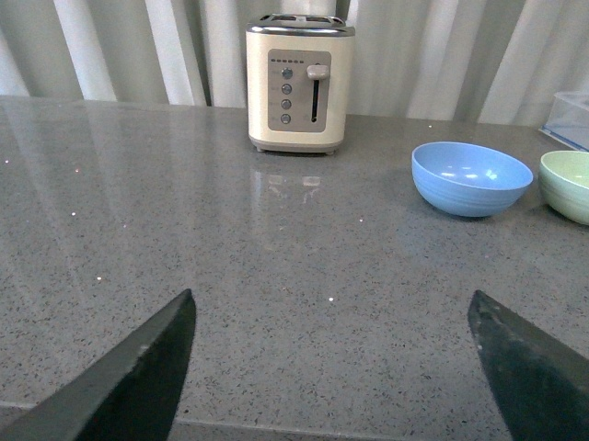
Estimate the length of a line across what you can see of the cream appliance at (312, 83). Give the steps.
Real size ≈ 14.1 cm
Edges: (248, 81), (348, 85)
Size in the image = sqrt((348 - 248)^2 + (85 - 81)^2) = 100 px
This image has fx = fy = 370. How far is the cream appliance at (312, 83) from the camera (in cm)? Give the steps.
Distance = focal length * real size / size in the image = 370 * 14.1 / 100 = 52.2 cm
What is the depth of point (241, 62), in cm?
75.5
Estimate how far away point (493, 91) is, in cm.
74.7
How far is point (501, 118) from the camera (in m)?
0.777
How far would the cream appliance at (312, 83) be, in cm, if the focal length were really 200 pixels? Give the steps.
Distance = focal length * real size / size in the image = 200 * 14.1 / 100 = 28.2 cm
